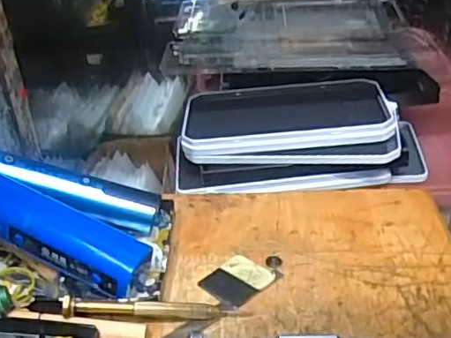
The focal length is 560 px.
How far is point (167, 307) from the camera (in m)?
0.33
